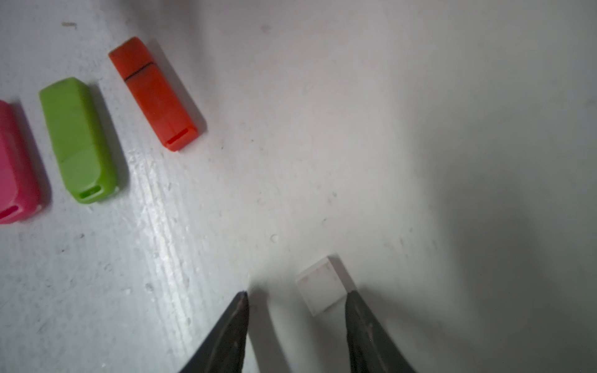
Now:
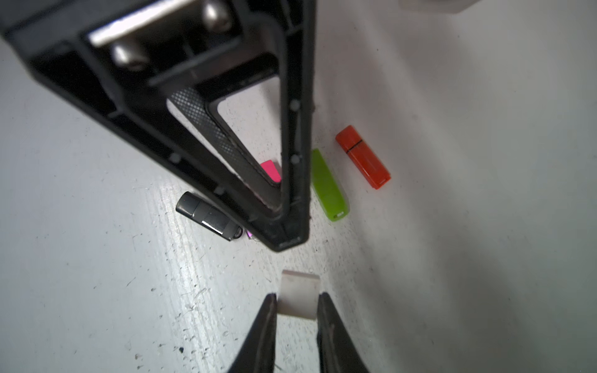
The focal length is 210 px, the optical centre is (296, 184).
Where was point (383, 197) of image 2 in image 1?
[189, 165]
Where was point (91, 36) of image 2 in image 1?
out of view
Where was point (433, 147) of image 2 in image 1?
[291, 81]
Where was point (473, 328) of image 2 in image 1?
out of view
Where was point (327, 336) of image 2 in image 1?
on the gripper
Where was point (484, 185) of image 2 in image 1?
[374, 149]
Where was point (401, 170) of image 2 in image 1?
[228, 120]
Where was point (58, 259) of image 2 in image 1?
out of view
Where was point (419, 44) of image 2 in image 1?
out of view
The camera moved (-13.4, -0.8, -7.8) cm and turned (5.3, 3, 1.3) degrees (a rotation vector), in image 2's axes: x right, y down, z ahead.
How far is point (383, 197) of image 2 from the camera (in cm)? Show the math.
In image 1: (189, 165)
Lens distortion: small
With the camera's turn undone = (189, 165) rotated by (-5.3, -3, -1.3) degrees = (175, 187)
Parallax in x = 175 - 383 = -208 px
Pixels from centre = 175 - 296 = -121 px
Depth = (focal length * move right - pixels from centre * move ahead) / parallax = (210 * (-13.4) - (-121) * (-7.8)) / (-208) = (-2814 - 943.8) / (-208) = -3757.8 / (-208) = 18.1 cm
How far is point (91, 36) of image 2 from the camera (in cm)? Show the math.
In image 1: out of view, so can't triangulate
Depth ~ 4.0 cm
